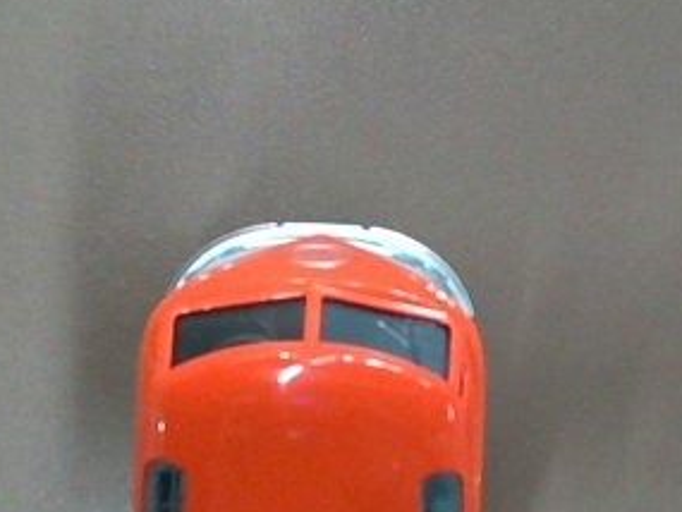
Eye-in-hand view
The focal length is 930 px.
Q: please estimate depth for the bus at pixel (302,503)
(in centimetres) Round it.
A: Its depth is about 12 cm.
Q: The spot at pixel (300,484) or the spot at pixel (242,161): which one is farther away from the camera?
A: Probably the spot at pixel (242,161).
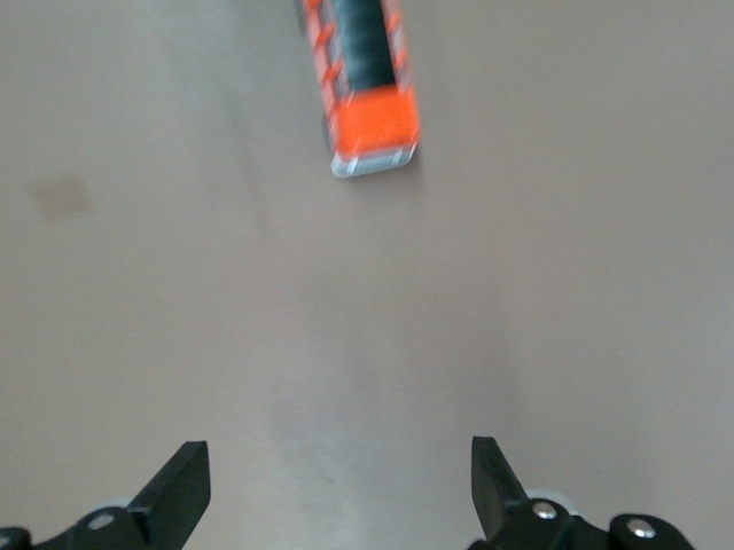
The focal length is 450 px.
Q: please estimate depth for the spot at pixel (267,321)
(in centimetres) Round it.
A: Its depth is about 29 cm.
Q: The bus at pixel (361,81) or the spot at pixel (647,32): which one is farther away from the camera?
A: Probably the spot at pixel (647,32).
